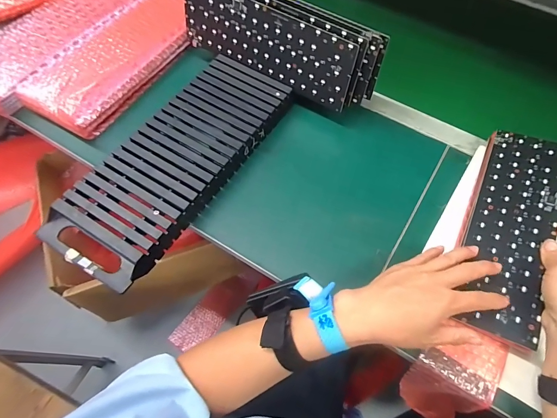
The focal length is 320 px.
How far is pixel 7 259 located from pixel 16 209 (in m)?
0.293

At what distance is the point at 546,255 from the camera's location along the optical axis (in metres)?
0.326

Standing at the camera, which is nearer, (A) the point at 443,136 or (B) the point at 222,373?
(B) the point at 222,373

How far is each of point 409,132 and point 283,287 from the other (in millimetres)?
310

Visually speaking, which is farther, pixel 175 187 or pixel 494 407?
pixel 175 187

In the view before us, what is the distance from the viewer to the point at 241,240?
1.470ft

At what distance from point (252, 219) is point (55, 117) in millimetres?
316

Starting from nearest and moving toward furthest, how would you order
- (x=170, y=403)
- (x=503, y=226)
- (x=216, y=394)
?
(x=170, y=403) < (x=216, y=394) < (x=503, y=226)

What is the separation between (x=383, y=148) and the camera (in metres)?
0.489

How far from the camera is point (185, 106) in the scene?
49.1 centimetres

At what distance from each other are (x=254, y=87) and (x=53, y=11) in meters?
0.399

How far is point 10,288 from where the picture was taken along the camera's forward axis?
134.7 cm

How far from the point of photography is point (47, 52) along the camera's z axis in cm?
55.9

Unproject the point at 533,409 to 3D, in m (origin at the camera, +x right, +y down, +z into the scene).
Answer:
(0.253, 0.199, 0.285)

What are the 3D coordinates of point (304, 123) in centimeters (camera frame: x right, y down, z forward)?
(4.2, -13.1, 50.1)

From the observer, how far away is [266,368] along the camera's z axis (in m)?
0.315

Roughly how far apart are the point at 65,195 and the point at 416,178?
1.524ft

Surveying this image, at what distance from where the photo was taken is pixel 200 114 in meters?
0.481

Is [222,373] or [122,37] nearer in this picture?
[222,373]

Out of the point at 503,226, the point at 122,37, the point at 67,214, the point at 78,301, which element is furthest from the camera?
the point at 78,301

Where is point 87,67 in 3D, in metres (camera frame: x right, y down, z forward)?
(-0.283, -0.213, 0.533)

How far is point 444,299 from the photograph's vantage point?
0.280 metres

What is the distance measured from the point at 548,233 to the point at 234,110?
1.406 feet
